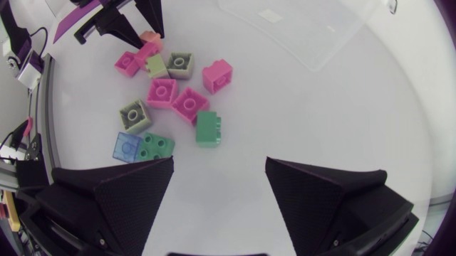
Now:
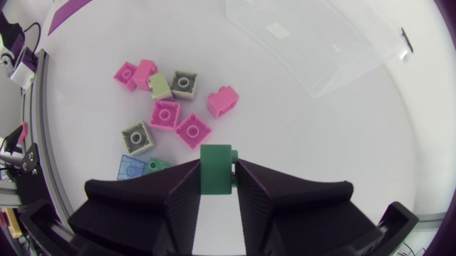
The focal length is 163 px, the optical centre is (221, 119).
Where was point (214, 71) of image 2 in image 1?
[209, 52]
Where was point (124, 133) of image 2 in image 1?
[121, 112]
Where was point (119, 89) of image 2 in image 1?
[119, 76]
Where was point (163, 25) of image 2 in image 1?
hidden
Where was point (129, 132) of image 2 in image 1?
[126, 111]
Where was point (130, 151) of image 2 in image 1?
[126, 127]
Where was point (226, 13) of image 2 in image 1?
[220, 4]
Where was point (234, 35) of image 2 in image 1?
[227, 21]
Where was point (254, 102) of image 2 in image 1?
[250, 77]
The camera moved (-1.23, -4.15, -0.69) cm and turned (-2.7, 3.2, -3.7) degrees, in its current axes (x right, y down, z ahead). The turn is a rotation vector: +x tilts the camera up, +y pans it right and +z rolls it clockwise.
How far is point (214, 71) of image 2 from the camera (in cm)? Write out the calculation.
In image 1: (209, 52)
Lens distortion: too large to triangulate
Estimated depth ≈ 22.5 cm
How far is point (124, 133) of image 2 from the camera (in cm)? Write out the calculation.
In image 1: (121, 112)
Lens distortion: too large to triangulate
Estimated depth ≈ 16.8 cm
